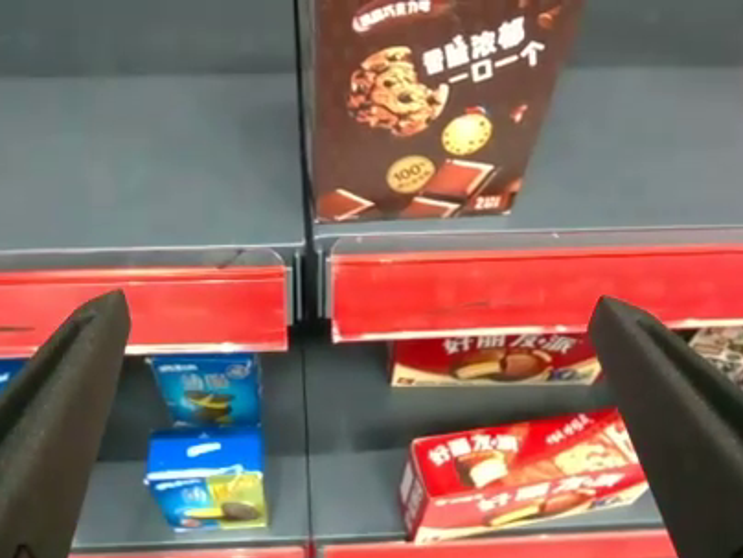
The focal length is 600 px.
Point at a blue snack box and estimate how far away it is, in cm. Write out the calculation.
Position in the image: (203, 477)
Edge pixels: (146, 482), (261, 475)
Size in the image = sqrt((261 - 146)^2 + (482 - 475)^2) = 115 px
Physical size: about 9.5 cm
Depth = focal length * physical size / size in the image = 600 * 9.5 / 115 = 49.6 cm
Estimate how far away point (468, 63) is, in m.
0.204
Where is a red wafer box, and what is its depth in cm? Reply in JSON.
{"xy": [497, 477], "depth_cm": 50.0}
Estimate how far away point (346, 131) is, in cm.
22.5
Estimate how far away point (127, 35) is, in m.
0.363
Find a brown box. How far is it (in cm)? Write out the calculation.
Position in the image: (431, 70)
Edge pixels: (306, 111), (545, 111)
Size in the image = 545 - 306 = 239 px
Physical size: about 8.8 cm
Depth = focal length * physical size / size in the image = 600 * 8.8 / 239 = 22.1 cm
